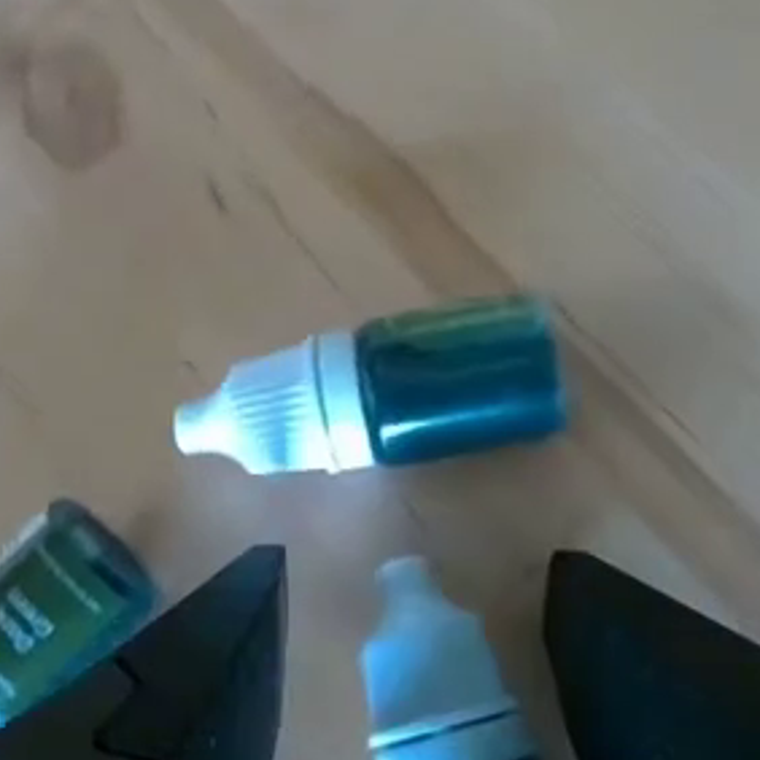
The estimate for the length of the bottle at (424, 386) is 0.05 m.
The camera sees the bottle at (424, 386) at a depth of 0.10 m.
